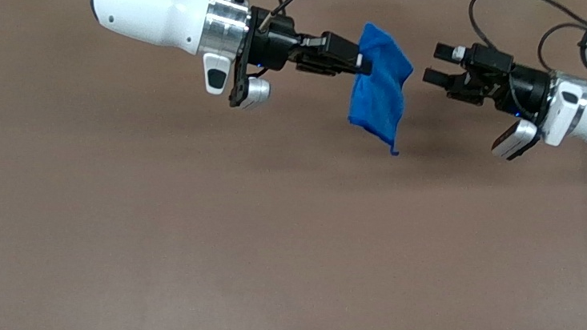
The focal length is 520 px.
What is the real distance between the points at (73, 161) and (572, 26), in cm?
117.8
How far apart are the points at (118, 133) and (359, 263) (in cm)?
61.1
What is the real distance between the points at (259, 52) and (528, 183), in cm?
68.6
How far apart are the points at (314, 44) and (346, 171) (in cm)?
49.5
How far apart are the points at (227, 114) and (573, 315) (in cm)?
83.1
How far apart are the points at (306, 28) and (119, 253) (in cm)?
64.1
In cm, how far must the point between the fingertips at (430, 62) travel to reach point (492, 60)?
10.3
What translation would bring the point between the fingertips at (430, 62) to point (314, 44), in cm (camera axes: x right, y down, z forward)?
-16.2, -0.7, -11.0
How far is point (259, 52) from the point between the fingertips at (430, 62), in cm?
25.8
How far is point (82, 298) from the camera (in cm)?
104.1
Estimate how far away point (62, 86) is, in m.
1.209
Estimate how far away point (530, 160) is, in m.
1.120
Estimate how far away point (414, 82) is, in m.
1.189
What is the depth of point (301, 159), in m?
1.138
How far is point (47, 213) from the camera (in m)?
1.100
